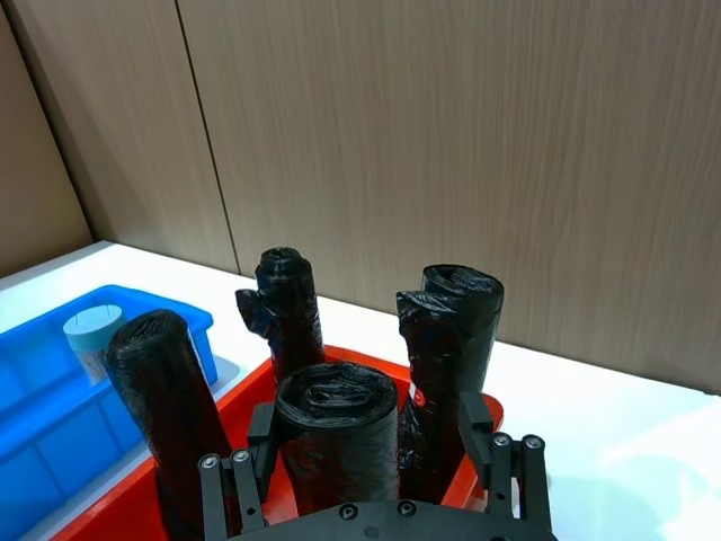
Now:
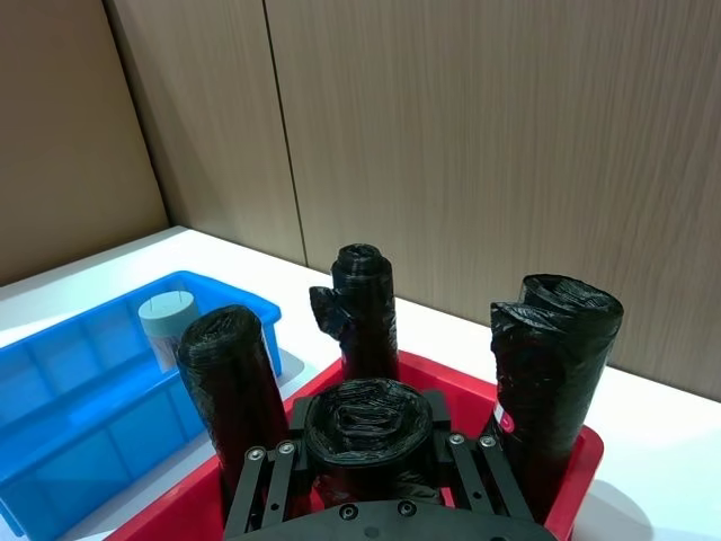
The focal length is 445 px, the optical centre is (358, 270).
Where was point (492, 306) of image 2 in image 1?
[398, 294]
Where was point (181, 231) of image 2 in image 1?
[107, 246]
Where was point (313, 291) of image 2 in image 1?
[239, 293]
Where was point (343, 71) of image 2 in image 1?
[262, 83]
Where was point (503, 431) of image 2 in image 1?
[416, 405]
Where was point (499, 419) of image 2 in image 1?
[413, 396]
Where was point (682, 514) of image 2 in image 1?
[573, 463]
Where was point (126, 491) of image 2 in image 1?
[59, 509]
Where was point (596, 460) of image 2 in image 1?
[497, 423]
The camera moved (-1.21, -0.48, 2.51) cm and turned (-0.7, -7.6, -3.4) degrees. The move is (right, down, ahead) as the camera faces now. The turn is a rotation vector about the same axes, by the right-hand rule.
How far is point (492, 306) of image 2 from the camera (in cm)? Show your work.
In image 1: (398, 294)
Lens distortion: small
With the camera's turn undone = (398, 294) rotated by (0.7, 7.6, 3.4) degrees = (457, 293)
Shift in x = 457 - 492 = -35 px
Pixels from centre = 457 - 358 = 99 px
Depth = (focal length · move right - pixels from centre · move ahead) / shift = (445 · (-1.21) - 99 · 2.51) / (-35) = (-538.45 - 248.49) / (-35) = -786.94 / (-35) = 22.5 cm
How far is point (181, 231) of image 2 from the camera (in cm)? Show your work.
In image 1: (107, 246)
Lens distortion: small
With the camera's turn undone = (107, 246) rotated by (0.7, 7.6, 3.4) degrees = (181, 230)
Shift in y = 230 - 231 = -1 px, too small to triangulate
Depth ≈ 86.2 cm
